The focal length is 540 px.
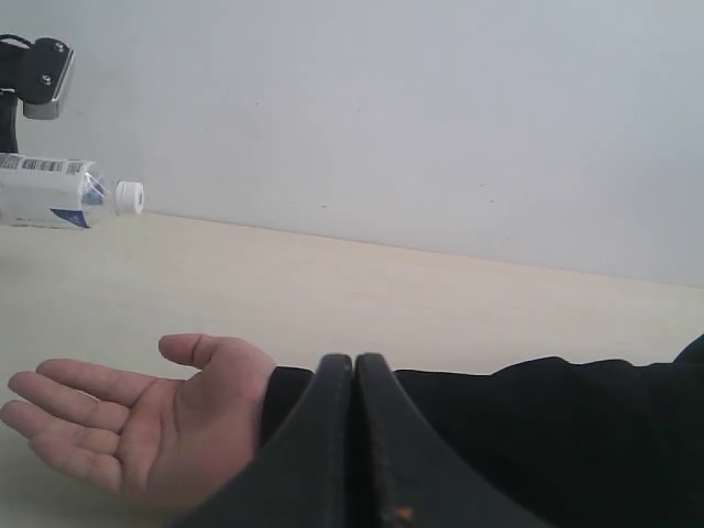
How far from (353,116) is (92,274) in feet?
1.12

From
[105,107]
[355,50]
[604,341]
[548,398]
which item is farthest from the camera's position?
[105,107]

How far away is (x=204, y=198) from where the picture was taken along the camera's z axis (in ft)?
2.38

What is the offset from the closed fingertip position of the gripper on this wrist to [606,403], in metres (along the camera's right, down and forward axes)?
(0.106, 0.033, 0.110)

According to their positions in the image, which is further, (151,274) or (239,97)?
(239,97)

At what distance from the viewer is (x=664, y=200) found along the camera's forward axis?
0.65m

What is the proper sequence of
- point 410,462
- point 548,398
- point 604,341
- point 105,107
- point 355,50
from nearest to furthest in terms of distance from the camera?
point 410,462, point 548,398, point 604,341, point 355,50, point 105,107

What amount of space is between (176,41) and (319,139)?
0.20 metres

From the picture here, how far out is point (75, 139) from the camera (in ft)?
2.33

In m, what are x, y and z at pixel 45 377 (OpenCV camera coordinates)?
(-0.160, 0.070, 0.287)

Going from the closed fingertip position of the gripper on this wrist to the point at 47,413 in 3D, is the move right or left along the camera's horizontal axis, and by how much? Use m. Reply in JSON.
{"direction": "left", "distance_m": 0.154}

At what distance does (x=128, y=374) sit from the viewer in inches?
11.47

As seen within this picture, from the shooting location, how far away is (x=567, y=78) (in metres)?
0.60

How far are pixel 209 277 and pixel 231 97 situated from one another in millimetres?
225

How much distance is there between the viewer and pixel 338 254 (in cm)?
68.1

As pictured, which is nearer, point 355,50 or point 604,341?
point 604,341

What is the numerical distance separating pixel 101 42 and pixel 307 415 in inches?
26.98

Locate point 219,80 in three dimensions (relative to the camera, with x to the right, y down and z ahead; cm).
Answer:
(-15.6, -19.5, 65.3)

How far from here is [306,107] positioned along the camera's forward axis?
0.65 metres

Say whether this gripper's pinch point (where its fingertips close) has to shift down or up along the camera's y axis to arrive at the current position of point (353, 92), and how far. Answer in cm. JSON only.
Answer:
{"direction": "up", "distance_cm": 21.1}

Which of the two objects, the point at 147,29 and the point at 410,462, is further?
the point at 147,29

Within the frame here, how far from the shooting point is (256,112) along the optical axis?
0.66 metres

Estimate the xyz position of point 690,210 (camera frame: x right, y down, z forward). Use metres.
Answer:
(0.405, -0.039, 0.652)

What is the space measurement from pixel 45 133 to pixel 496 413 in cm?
69.6

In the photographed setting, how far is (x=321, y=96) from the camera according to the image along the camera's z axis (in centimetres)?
64.5

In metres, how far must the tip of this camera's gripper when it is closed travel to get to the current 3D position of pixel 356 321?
0.43

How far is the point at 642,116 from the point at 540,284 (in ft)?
0.72
